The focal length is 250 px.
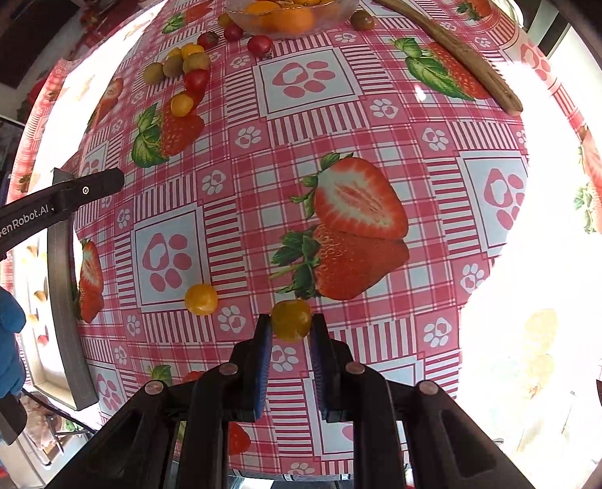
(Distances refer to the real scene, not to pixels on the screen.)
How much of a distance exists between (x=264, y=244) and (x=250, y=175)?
0.048 metres

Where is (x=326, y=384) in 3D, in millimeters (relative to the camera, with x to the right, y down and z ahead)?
(8, 43, 67)

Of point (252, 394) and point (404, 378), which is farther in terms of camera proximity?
point (404, 378)

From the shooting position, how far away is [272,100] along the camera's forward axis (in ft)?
0.534

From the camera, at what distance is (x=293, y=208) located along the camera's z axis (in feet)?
0.493

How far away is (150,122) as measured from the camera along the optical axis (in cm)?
18.5

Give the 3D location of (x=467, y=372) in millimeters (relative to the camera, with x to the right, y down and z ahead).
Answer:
(112, 82, 118)

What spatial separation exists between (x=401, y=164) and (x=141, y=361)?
0.814 ft

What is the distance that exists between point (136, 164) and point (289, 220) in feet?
0.516

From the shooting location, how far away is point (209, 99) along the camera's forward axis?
0.571ft

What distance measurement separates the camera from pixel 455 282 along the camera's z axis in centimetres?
12.8

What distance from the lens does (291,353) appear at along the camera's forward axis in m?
0.140

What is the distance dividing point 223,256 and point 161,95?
19.1 centimetres

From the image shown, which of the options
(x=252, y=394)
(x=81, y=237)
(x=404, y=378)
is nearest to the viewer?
(x=252, y=394)

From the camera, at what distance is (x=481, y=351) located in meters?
0.118

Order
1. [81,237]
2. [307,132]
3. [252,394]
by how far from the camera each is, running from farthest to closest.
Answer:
1. [81,237]
2. [307,132]
3. [252,394]

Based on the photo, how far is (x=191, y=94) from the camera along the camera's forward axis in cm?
16.8

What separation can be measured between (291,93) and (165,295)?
0.178 m

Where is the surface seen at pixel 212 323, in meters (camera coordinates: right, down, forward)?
(-0.059, 0.053, 0.150)

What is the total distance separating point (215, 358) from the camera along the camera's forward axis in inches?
5.80

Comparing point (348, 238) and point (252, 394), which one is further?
point (348, 238)

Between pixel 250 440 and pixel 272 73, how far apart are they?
0.942ft
